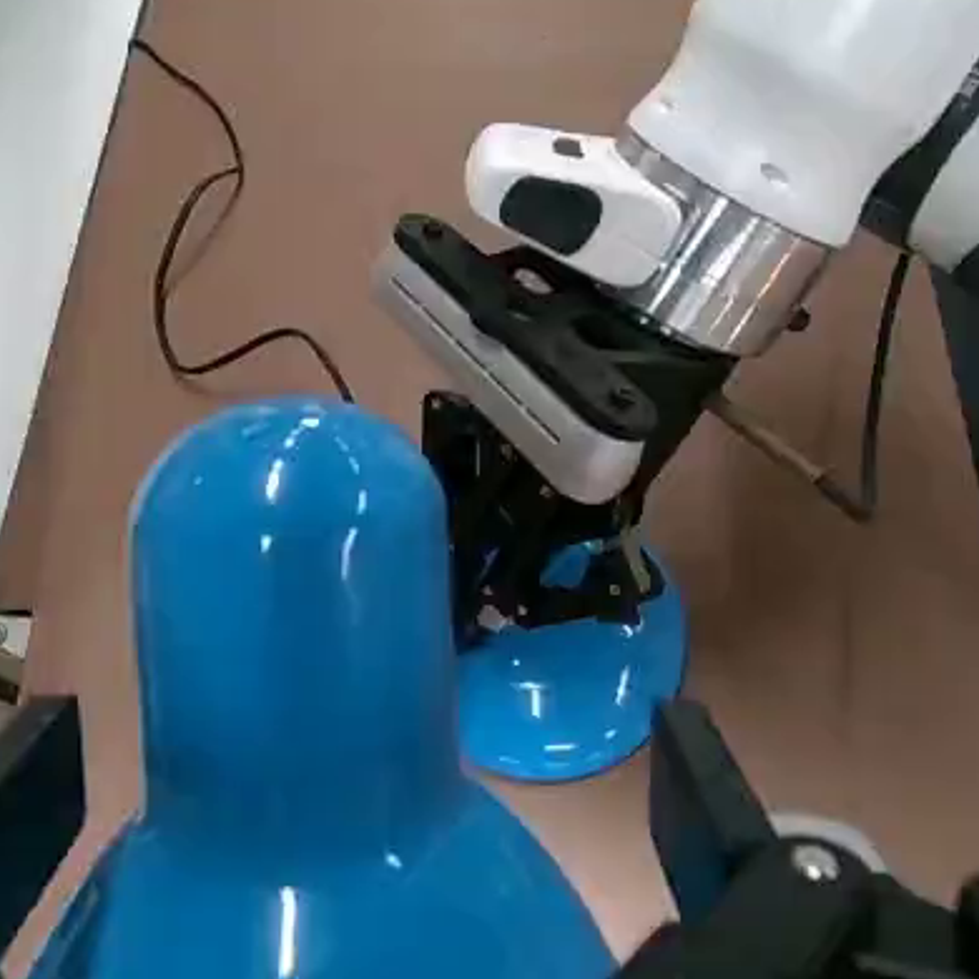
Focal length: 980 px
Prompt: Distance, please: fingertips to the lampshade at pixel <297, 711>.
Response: 0.021 metres from the fingertips.

